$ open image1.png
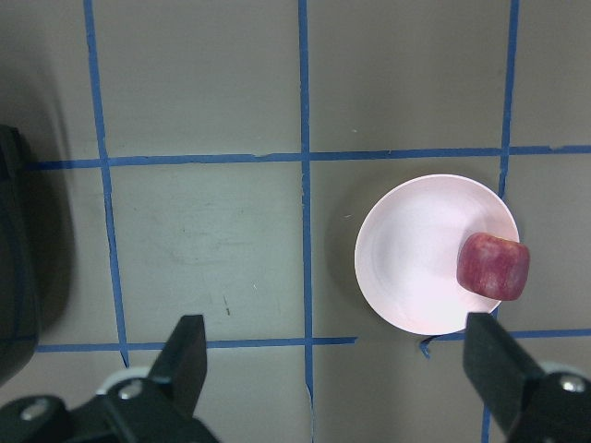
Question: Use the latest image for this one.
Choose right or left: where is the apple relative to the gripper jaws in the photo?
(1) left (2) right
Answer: 2

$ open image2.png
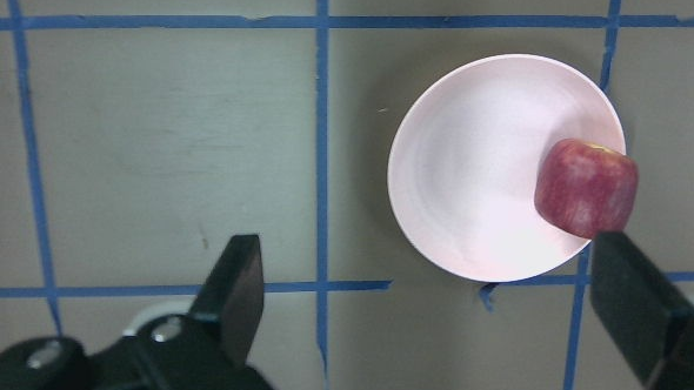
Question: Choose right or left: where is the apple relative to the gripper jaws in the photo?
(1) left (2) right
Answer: 2

